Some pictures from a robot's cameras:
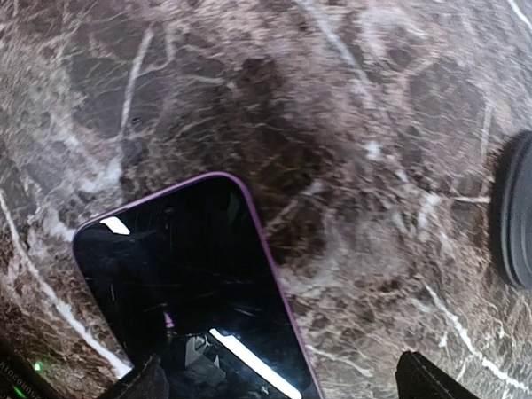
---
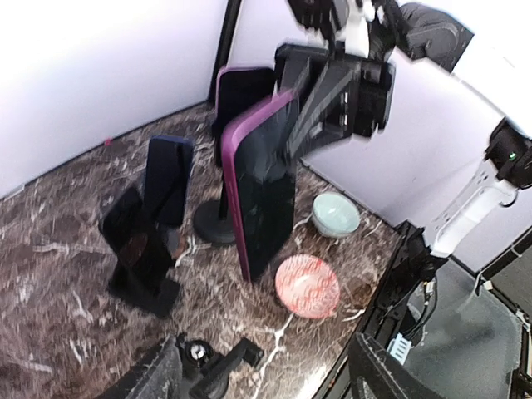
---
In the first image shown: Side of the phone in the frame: left.
